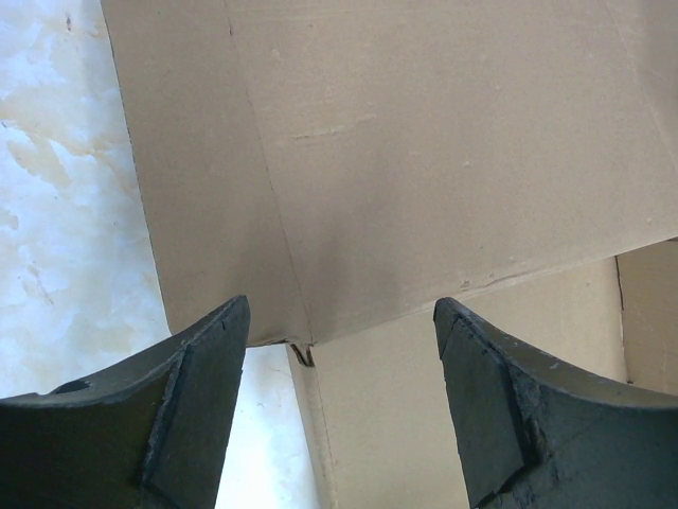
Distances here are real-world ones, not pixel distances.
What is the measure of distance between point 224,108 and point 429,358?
0.620 feet

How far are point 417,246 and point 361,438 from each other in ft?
0.436

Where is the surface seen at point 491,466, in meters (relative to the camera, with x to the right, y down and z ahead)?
(0.034, 0.049, 0.096)

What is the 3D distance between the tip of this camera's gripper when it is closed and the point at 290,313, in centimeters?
3.5

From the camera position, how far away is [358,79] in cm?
20.8

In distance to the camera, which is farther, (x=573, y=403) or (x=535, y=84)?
(x=535, y=84)

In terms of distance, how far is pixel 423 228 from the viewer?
20.1 centimetres

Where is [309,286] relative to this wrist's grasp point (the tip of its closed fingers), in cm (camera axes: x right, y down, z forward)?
(-1.6, -0.5, 3.0)

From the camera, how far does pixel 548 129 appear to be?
0.768 feet

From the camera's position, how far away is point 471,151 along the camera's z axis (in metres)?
0.218

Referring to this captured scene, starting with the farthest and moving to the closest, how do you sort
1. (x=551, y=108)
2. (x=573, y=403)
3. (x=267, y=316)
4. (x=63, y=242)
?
(x=551, y=108) → (x=63, y=242) → (x=267, y=316) → (x=573, y=403)

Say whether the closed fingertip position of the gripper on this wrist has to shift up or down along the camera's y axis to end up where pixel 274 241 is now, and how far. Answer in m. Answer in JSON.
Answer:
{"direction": "up", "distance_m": 0.025}

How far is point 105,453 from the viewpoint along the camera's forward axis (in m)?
0.062

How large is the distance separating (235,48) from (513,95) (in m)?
0.152

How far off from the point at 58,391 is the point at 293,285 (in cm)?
10.9

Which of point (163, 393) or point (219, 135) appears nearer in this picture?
point (163, 393)

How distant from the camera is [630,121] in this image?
0.252 m

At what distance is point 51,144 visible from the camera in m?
0.194

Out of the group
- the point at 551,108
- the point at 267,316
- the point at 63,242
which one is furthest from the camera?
the point at 551,108

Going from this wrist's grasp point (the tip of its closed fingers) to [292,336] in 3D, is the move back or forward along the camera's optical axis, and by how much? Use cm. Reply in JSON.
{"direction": "forward", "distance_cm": 2.3}

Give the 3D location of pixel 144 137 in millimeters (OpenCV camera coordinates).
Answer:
(-83, -49, 170)

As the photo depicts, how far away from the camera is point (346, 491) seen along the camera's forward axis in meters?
0.255

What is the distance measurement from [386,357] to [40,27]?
0.246 meters

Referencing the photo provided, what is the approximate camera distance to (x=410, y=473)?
268 mm

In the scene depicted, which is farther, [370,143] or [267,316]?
[370,143]

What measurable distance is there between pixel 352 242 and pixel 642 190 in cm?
18.3

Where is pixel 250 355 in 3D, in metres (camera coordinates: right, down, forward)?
(-0.053, 0.056, 0.231)
